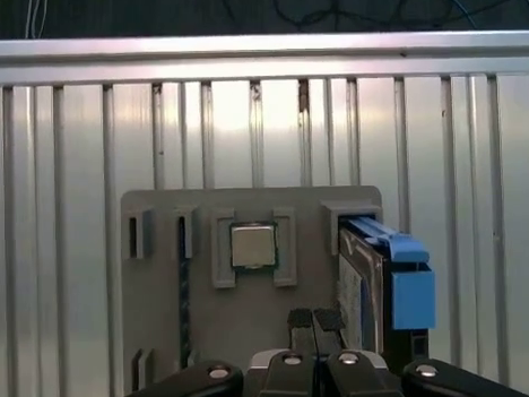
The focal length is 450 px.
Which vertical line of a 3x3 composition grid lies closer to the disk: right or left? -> right
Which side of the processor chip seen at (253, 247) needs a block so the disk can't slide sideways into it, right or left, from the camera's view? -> right
